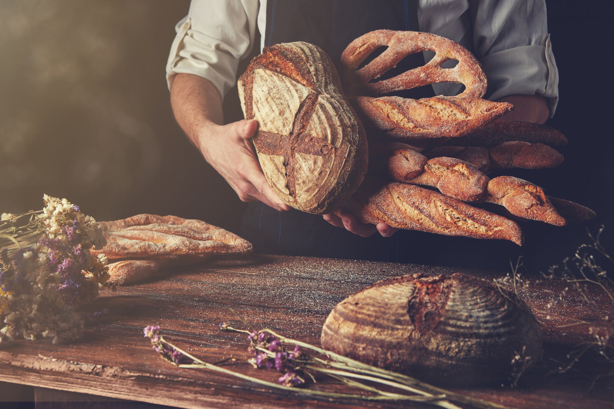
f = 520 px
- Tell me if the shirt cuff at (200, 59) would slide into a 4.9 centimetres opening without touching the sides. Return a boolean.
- false
